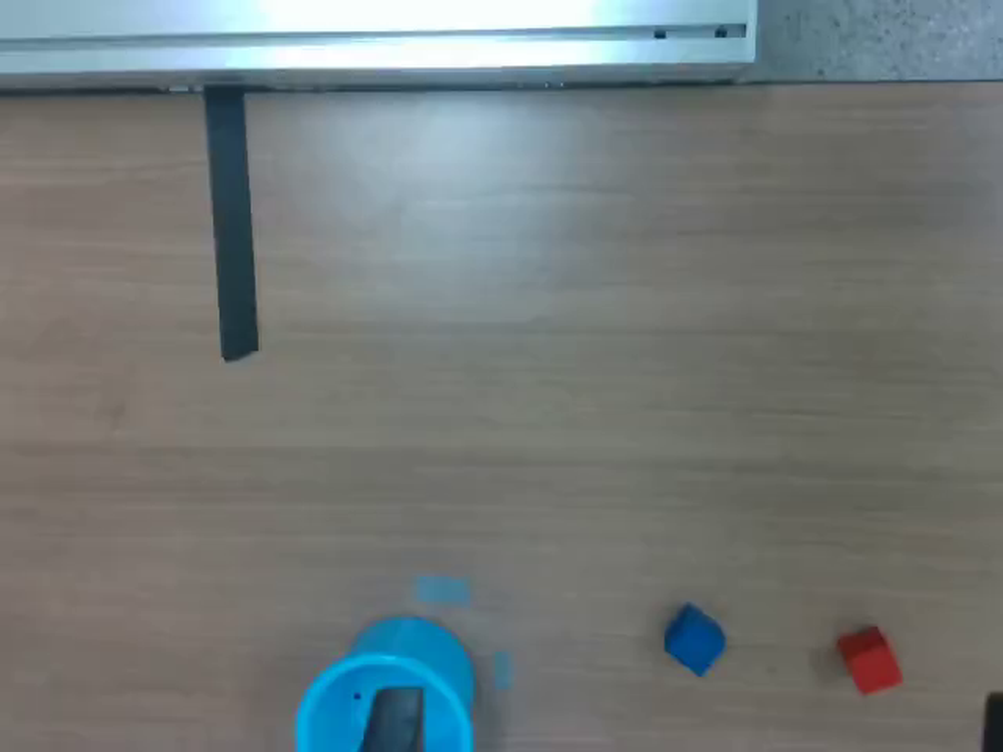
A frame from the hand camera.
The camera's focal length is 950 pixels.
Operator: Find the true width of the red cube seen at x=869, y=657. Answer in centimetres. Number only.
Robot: 2.5
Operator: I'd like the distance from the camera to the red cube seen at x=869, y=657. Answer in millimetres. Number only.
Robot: 549
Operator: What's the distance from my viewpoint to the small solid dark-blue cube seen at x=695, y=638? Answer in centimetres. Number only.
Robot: 55.7
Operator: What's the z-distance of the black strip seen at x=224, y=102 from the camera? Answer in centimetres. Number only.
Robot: 55.8
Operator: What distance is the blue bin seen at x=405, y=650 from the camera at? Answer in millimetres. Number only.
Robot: 540
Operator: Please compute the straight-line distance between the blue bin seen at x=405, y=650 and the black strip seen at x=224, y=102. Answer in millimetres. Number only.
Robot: 331
